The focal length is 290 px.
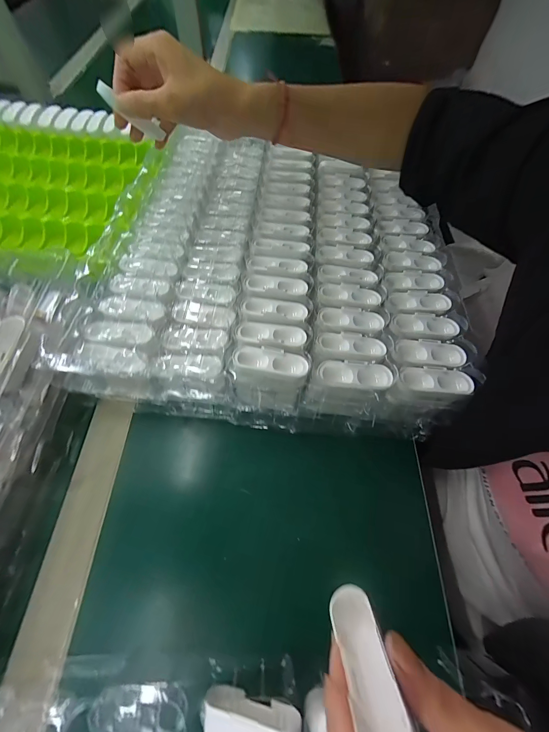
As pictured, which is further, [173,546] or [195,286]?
[173,546]

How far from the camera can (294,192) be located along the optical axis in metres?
0.396

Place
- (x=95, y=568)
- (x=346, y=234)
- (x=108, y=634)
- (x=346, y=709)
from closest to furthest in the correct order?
(x=346, y=709) → (x=346, y=234) → (x=108, y=634) → (x=95, y=568)

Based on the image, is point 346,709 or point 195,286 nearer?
point 346,709

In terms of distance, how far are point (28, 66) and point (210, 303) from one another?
0.696m

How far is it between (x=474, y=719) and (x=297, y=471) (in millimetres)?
496

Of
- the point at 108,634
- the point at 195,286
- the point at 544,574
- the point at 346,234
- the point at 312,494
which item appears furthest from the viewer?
the point at 312,494

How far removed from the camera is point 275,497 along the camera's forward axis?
60.3 cm

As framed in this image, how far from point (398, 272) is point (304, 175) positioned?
0.708 feet

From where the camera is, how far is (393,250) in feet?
1.135

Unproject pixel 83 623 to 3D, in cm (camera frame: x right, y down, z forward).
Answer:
(-25.8, 34.8, 39.0)

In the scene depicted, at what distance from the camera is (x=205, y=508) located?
0.569 metres

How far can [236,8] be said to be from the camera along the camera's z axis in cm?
106.6

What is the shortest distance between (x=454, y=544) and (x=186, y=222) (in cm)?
49.6

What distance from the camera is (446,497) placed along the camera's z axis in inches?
12.86

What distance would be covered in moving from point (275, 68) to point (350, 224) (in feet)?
3.422

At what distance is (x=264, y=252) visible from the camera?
33.0 centimetres

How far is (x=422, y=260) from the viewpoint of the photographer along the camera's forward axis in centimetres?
34.1

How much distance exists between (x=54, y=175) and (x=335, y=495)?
0.783m

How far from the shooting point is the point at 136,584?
457mm

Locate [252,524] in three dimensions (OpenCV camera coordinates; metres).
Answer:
(-0.043, 0.316, 0.576)

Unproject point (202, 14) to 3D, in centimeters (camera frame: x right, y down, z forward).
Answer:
(-33.5, -162.8, 133.9)

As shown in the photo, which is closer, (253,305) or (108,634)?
(253,305)
